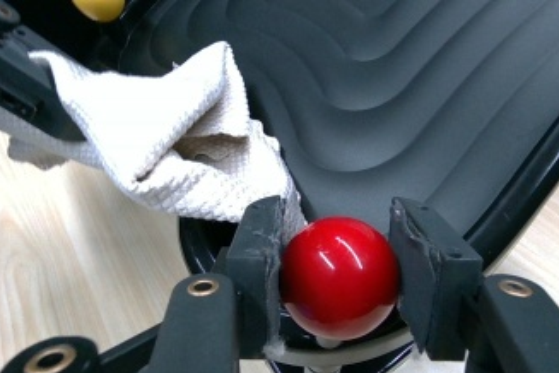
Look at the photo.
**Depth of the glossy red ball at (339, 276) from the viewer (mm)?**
82 mm, roughly.

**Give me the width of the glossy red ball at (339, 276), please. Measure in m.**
Something like 0.028 m.

